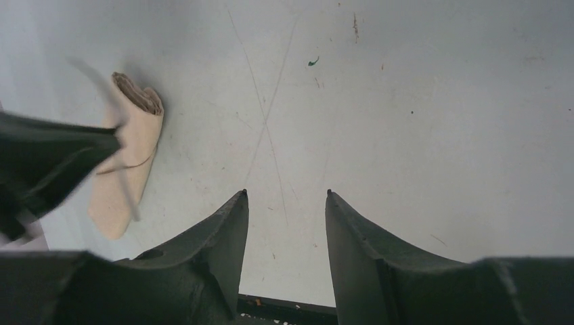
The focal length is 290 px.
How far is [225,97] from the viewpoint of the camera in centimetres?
32.7

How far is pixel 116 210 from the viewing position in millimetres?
451

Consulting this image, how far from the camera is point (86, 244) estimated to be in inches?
22.81

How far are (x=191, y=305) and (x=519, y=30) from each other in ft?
0.811

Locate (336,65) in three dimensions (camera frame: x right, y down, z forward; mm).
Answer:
(41, -86, 258)

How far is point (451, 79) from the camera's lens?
217mm

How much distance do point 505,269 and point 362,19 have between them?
0.247m

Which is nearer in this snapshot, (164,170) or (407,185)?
(407,185)

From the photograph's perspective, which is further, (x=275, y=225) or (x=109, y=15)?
(x=109, y=15)

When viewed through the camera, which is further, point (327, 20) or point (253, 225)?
point (253, 225)

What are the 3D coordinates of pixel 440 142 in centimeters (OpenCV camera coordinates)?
(12.0, -1.6, 22.9)

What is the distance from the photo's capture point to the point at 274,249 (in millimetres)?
338

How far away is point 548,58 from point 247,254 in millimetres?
335

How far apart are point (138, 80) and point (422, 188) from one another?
1.232ft

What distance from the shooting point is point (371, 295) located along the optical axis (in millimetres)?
67

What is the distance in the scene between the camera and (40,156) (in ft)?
0.666

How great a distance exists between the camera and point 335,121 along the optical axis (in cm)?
26.9

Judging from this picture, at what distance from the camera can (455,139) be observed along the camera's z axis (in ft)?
0.735

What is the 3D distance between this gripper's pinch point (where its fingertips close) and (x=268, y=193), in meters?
0.178

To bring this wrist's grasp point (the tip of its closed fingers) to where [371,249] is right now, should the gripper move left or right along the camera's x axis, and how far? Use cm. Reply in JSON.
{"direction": "right", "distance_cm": 2.4}

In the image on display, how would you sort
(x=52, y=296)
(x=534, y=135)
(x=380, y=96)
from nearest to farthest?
1. (x=52, y=296)
2. (x=534, y=135)
3. (x=380, y=96)

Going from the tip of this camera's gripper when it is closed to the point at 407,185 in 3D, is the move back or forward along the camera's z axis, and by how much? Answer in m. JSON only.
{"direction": "forward", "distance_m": 0.100}

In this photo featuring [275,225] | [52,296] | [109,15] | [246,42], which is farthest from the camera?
[109,15]

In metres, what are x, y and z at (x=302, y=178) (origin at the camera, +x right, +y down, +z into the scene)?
(0.014, 0.016, 0.299)

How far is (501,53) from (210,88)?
0.272 m

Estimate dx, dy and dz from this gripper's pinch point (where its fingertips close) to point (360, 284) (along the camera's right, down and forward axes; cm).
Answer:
(2.0, 1.5, -7.3)

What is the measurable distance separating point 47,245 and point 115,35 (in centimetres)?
62.3
